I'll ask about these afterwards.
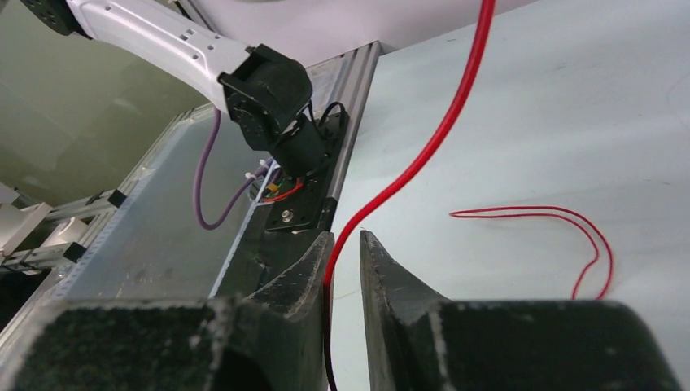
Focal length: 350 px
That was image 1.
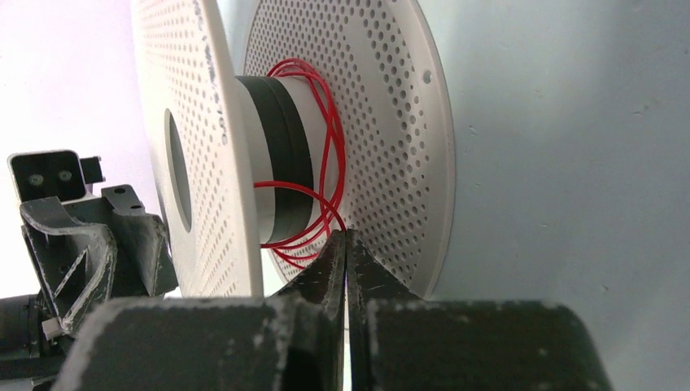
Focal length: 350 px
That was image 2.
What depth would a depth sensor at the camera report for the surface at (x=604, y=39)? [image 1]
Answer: The camera is 0.365 meters from the surface at (x=604, y=39).
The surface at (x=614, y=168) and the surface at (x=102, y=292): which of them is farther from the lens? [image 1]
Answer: The farther one is the surface at (x=102, y=292).
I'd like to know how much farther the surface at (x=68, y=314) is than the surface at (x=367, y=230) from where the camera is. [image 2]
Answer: It's 0.055 meters farther away.
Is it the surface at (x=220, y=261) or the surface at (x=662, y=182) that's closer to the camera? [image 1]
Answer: Looks like the surface at (x=662, y=182).
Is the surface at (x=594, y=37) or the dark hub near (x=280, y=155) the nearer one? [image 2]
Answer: The surface at (x=594, y=37) is in front.
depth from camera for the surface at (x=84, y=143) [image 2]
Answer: Approximately 0.576 meters.
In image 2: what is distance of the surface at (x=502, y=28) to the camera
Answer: That's 0.086 meters.
